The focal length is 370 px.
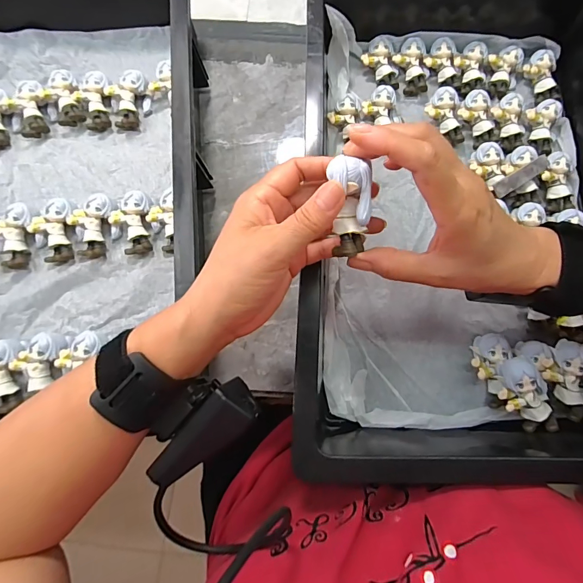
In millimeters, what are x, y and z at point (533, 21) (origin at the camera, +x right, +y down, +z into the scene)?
(275, -306, 353)

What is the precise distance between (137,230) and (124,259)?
0.036 metres

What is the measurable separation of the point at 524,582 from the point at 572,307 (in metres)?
0.153

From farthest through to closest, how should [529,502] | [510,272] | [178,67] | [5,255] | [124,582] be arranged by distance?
[124,582]
[5,255]
[178,67]
[529,502]
[510,272]

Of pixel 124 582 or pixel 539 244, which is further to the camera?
pixel 124 582

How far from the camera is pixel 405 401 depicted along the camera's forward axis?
343 millimetres

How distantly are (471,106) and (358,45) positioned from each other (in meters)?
0.145

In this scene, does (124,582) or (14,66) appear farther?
(124,582)

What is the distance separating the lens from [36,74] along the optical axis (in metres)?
0.422

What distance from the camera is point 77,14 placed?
416 mm

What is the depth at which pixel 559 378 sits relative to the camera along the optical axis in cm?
29.4

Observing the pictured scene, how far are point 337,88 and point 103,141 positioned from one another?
0.856 ft

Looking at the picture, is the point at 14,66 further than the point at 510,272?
Yes

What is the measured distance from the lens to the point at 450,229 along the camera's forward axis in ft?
0.644

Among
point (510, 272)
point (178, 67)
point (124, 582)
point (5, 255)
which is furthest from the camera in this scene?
point (124, 582)

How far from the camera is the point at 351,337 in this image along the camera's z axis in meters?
0.354

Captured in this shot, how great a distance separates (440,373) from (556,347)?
3.99 inches

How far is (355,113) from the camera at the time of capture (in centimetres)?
36.2

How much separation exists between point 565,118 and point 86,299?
0.523 metres

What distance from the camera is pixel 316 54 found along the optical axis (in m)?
0.307

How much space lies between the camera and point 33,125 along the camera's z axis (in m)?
0.398

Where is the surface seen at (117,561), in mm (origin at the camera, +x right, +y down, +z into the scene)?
(-222, 347, 569)

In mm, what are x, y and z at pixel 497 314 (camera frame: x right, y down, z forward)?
(201, 21, 343)
